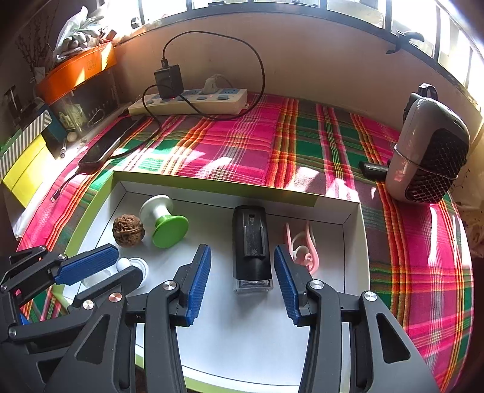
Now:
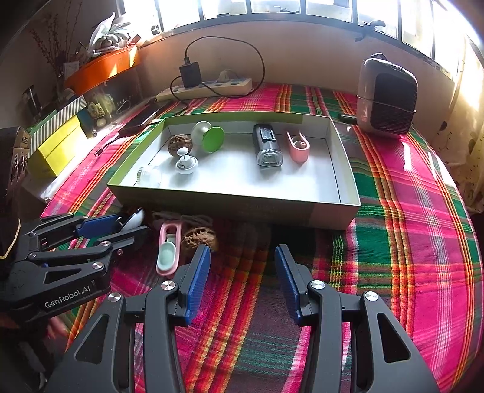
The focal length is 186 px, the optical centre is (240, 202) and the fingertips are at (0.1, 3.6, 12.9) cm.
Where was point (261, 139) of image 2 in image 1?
[244, 253]
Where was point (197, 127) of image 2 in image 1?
[149, 206]
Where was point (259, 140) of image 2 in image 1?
[239, 252]
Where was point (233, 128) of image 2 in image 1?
[206, 200]
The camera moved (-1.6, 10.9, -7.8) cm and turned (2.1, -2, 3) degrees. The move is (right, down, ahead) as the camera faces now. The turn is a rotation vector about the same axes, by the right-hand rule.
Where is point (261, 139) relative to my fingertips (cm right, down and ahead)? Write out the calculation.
Match in image 1: (244, 253)
Lens distortion: small
Without the rotation = (244, 253) rotated by (-2.1, 2, -3) degrees = (253, 260)
Disparity in y = 260 - 139 = 121 px
Pixels from centre = 260 - 202 = 58 px
Depth = (focal length · move down - pixels from centre · move ahead) / disparity = (186 · 10.9 - 58 · (-7.8)) / 121 = (2027.4 - (-452.4)) / 121 = 2479.8 / 121 = 20.5 cm
Right of the camera ≈ 2.4 cm
Down from the camera ≈ -7.3 cm
From the fingertips = (right, down, depth) - fingertips = (2.4, -7.3, 20.5) - (0.1, 3.6, 12.9) = (2.3, -10.9, 7.6) cm
Between the fingers? no
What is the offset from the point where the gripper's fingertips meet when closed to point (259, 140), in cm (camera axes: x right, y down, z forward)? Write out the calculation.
Match in image 1: (239, 252)
Lens distortion: small
Without the rotation = (239, 252) rotated by (-2.1, 2, -3) degrees = (248, 259)
Disparity in y = 259 - 140 = 119 px
Pixels from centre = 259 - 202 = 57 px
Depth = (focal length · move down - pixels from centre · move ahead) / disparity = (186 · 10.9 - 57 · (-7.8)) / 119 = (2027.4 - (-444.6)) / 119 = 2472 / 119 = 20.8 cm
Right of the camera ≈ 2.2 cm
Down from the camera ≈ -7.2 cm
From the fingertips = (right, down, depth) - fingertips = (2.2, -7.2, 20.8) - (0.1, 3.6, 12.9) = (2.1, -10.8, 7.9) cm
Between the fingers? no
